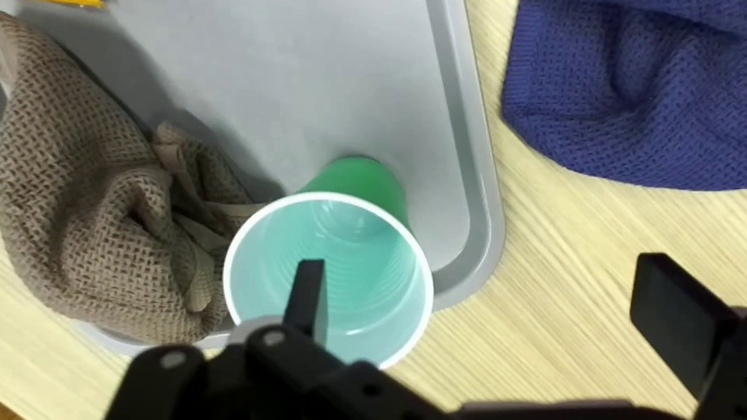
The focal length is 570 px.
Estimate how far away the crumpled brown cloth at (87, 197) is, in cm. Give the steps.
Actual span ≈ 10.4 cm
Opposite edges: (27, 286), (137, 124)
Apparent span = √((137 - 27)² + (286 - 124)²) = 196 px
Depth = focal length × actual span / apparent span = 570 × 10.4 / 196 = 30.2 cm
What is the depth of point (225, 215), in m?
0.348
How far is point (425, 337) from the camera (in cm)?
39.5
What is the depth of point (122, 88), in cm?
34.8
